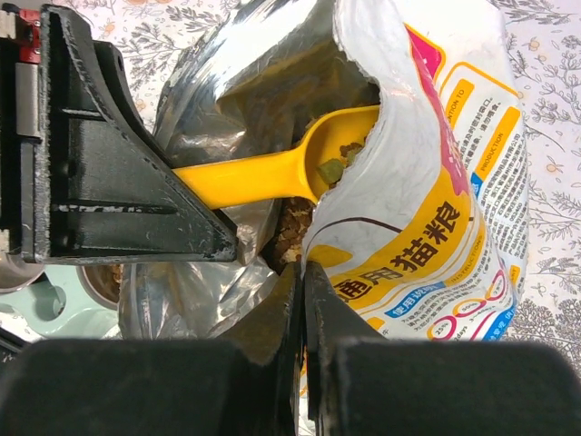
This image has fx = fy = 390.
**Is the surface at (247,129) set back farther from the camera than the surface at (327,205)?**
yes

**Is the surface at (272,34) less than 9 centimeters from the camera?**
no

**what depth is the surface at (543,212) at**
about 38 centimeters

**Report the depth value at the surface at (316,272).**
about 13 centimeters

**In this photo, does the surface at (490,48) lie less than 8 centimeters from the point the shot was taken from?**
no

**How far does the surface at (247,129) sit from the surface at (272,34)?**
about 5 centimeters

